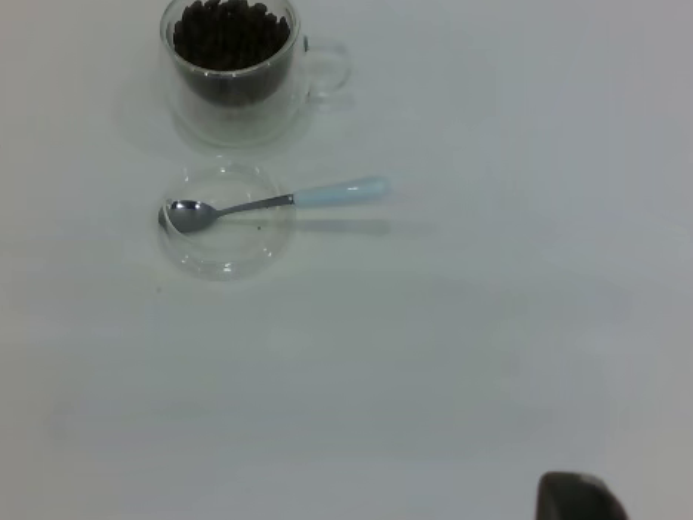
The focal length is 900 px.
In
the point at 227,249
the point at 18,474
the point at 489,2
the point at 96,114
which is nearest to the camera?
the point at 18,474

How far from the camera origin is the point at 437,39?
652 millimetres

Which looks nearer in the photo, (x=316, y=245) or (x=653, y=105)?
(x=316, y=245)

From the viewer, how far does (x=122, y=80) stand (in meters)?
0.625

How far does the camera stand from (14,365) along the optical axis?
507 millimetres

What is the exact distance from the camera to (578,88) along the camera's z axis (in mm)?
628

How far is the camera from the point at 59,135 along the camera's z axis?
0.598 m

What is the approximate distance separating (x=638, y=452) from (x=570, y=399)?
0.044 metres

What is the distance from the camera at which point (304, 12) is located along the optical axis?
0.664m

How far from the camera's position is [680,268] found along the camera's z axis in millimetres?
550

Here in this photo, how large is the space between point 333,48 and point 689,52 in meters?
0.246

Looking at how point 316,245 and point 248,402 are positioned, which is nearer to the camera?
point 248,402

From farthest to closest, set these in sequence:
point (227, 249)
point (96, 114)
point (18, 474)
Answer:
point (96, 114) > point (227, 249) > point (18, 474)

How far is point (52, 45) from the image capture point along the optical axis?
64.2 cm

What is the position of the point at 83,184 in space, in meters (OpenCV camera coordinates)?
(-0.169, -0.049, 0.577)

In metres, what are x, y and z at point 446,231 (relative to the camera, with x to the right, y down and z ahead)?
(0.062, -0.017, 0.563)

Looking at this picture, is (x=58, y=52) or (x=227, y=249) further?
(x=58, y=52)

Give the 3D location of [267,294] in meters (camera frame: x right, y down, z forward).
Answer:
(-0.047, 0.020, 0.536)

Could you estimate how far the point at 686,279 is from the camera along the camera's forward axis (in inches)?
21.52

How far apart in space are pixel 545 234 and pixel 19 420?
0.328 m

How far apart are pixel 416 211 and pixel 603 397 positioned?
15.9 centimetres

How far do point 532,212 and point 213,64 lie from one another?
218 mm

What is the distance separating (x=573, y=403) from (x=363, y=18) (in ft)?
1.053
